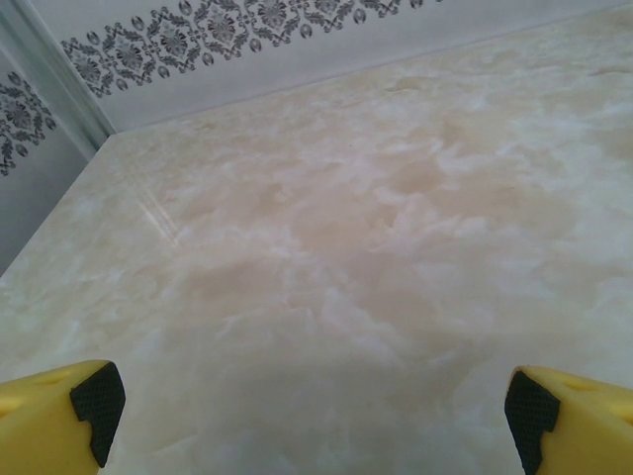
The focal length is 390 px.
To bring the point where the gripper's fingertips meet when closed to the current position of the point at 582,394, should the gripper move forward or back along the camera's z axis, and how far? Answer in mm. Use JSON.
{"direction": "back", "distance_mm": 19}

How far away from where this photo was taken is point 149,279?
273 millimetres

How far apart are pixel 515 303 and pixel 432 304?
0.126 feet

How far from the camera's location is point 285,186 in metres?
0.306

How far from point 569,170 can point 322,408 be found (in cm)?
20.2

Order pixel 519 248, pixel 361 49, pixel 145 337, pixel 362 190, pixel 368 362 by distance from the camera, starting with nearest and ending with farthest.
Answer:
pixel 368 362 < pixel 519 248 < pixel 145 337 < pixel 362 190 < pixel 361 49

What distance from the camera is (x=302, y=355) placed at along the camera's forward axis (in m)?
0.198

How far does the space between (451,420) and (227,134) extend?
33.4 centimetres

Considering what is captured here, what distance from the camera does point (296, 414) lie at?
17.8cm

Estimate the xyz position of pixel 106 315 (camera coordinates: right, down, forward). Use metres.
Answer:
(-0.137, 0.050, 0.260)

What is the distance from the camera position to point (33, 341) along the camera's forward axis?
262 millimetres

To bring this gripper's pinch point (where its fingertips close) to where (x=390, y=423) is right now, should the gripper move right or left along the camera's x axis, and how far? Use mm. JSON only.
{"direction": "right", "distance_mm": 33}

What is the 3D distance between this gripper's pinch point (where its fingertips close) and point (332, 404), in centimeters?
9.3

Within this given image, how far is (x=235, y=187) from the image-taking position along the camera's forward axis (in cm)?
32.5

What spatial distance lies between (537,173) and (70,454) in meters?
0.265

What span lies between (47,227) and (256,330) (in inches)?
10.83

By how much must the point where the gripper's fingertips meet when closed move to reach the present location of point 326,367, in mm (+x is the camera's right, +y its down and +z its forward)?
(8, 28, 96)

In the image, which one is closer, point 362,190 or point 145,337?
point 145,337

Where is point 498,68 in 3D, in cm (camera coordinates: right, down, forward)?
(16.8, -15.3, 34.2)

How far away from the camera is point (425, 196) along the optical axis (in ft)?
0.836

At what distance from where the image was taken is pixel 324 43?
1.430 ft

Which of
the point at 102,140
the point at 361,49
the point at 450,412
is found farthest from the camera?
the point at 102,140

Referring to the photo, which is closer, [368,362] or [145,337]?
[368,362]

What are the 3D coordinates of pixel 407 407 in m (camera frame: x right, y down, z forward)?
(0.042, 0.072, 0.167)

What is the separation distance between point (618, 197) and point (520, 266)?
0.240 feet

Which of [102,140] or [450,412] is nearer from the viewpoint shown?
[450,412]

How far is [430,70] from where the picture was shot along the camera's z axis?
37.4cm
